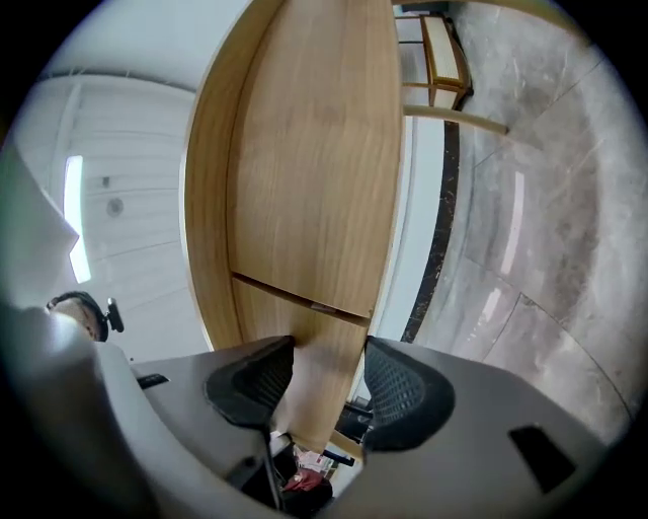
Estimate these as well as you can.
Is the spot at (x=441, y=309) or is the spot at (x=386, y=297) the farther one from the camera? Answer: The spot at (x=386, y=297).
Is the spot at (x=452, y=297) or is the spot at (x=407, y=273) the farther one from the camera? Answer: The spot at (x=407, y=273).
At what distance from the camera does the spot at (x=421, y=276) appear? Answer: About 868 millimetres.
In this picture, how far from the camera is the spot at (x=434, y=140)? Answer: About 621 millimetres.
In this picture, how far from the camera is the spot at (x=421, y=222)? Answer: About 797 millimetres.
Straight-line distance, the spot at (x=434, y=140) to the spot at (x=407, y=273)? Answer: About 812 millimetres.
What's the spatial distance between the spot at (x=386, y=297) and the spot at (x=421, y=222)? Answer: About 549 millimetres.
